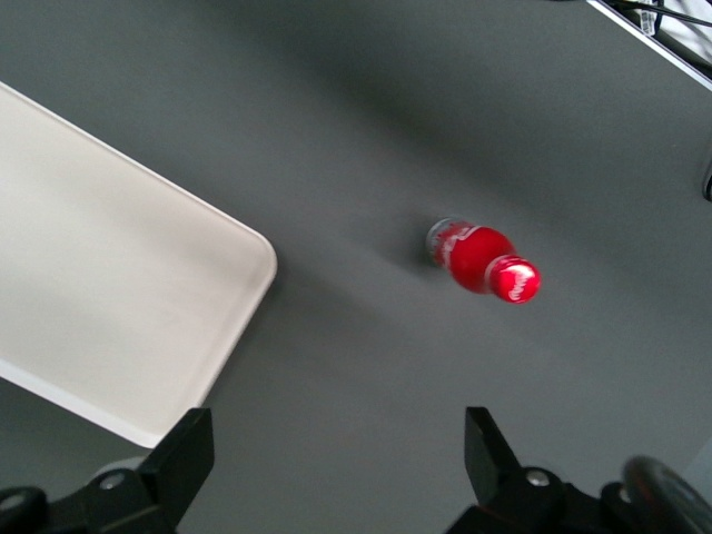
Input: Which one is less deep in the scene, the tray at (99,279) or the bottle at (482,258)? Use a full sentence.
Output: Of the tray at (99,279) and the bottle at (482,258), the shallower in depth is the bottle.
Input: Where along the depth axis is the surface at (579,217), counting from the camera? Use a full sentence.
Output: The distance between the lens and the surface at (579,217) is 16.9 in.
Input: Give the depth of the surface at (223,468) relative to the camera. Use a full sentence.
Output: Relative to the camera, the surface at (223,468) sits at a depth of 17.8 in.
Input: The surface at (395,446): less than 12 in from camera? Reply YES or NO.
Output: NO
